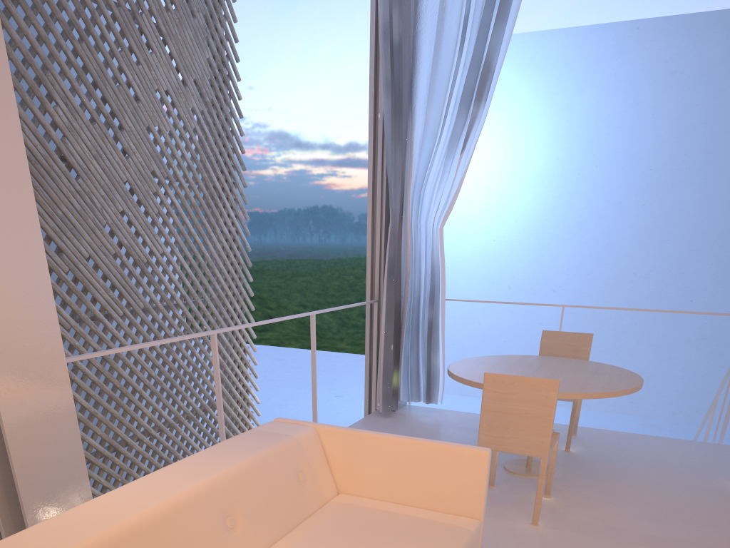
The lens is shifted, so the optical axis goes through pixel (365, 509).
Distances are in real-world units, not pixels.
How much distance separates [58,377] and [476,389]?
8.24m

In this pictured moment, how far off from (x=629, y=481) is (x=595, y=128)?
7.07 meters

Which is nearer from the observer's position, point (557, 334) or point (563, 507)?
point (563, 507)

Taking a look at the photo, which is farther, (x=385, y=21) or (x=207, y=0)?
(x=207, y=0)

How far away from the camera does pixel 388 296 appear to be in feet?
7.93

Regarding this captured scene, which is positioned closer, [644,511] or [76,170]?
[644,511]

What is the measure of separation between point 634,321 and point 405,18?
6567 mm

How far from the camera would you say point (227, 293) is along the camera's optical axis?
4.48 meters

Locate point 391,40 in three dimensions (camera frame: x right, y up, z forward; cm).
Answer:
(9, 160, 200)

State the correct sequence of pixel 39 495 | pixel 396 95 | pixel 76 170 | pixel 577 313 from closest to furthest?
pixel 39 495
pixel 396 95
pixel 76 170
pixel 577 313

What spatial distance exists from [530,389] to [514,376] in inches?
2.0

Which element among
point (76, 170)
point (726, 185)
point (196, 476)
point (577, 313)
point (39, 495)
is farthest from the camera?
point (577, 313)

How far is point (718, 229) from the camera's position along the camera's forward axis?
273 inches

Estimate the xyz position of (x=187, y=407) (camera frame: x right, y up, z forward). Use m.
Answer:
(-1.29, 0.75, 4.29)

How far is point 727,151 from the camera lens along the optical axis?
6647mm

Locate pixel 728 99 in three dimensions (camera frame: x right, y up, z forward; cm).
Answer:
(402, 454, 649)

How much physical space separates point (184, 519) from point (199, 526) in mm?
32

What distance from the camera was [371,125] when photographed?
2311 mm

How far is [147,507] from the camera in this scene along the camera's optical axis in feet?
2.85

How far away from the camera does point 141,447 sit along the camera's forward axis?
3.85 metres

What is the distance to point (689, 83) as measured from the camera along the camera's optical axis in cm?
657

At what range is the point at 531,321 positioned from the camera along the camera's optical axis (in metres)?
8.18

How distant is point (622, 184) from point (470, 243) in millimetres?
1959
